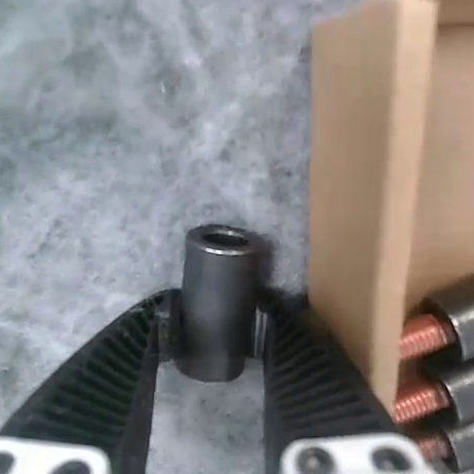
How far away from the viewer does the dark upright sleeve at <220, 299> sit? No need to be exact. Answer: 4 inches
More than 0.3 inches wide: is that true of the dark upright sleeve at <220, 299>? (yes/no) Answer: Yes
